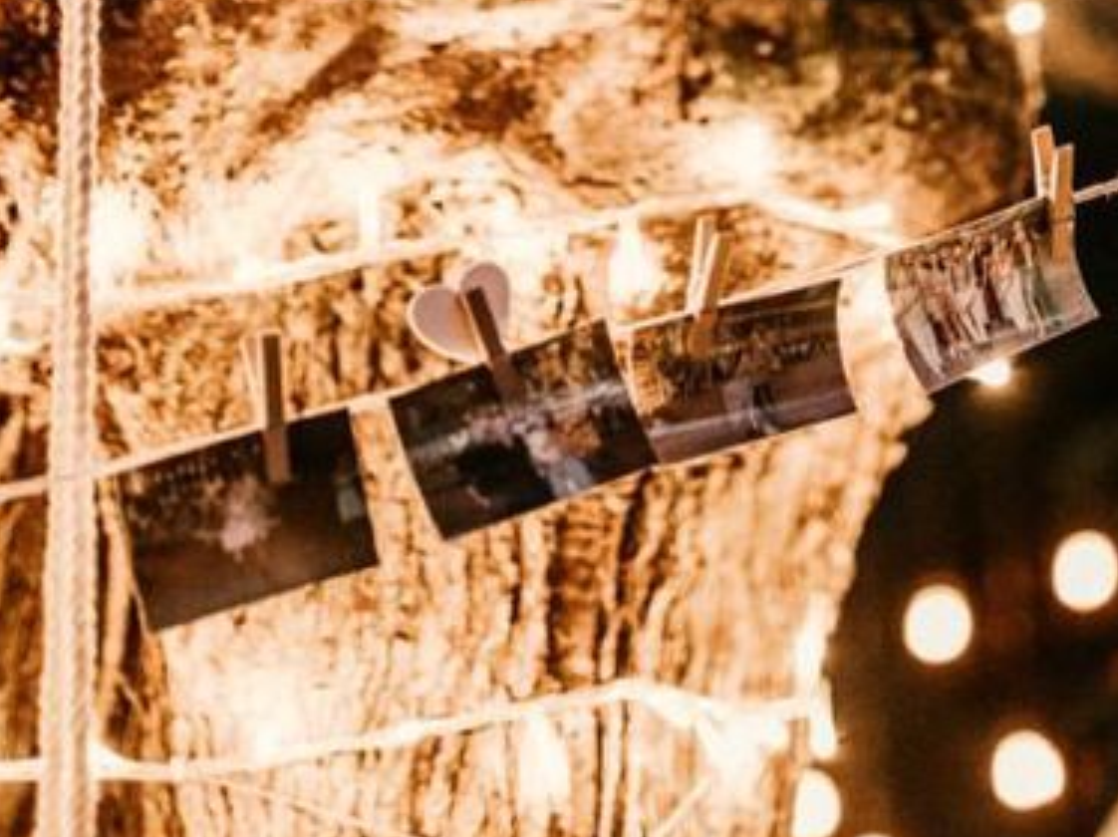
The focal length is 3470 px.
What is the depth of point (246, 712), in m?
1.601
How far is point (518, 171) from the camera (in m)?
1.626
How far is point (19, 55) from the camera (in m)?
1.596
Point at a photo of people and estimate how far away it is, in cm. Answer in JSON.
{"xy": [521, 431], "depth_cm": 132.8}
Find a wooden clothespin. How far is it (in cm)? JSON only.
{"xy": [270, 405], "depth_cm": 128.6}
